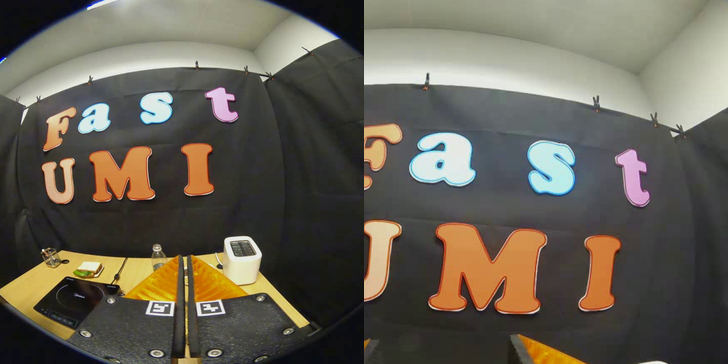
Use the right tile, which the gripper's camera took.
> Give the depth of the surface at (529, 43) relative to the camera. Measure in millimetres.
Roughly 2017 millimetres from the viewpoint.
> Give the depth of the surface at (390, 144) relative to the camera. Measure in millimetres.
Roughly 887 millimetres from the viewpoint.
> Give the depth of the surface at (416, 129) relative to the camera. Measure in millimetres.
Roughly 955 millimetres from the viewpoint.
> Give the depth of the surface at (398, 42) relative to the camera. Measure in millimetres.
Roughly 1528 millimetres from the viewpoint.
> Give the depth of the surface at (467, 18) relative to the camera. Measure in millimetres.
Roughly 1771 millimetres from the viewpoint.
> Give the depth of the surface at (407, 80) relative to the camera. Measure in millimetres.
Roughly 1176 millimetres from the viewpoint.
